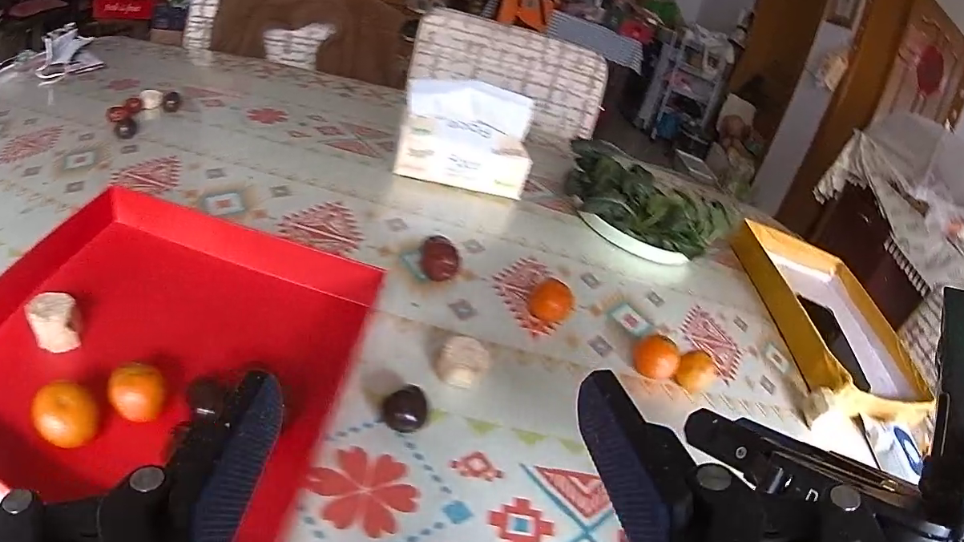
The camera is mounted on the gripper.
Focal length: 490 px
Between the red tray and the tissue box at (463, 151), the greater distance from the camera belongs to the tissue box.
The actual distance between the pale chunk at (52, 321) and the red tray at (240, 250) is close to 14.7cm.
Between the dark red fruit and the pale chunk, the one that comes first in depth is the pale chunk.
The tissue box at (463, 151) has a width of 13.5cm.
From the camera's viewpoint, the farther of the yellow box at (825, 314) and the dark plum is the yellow box.
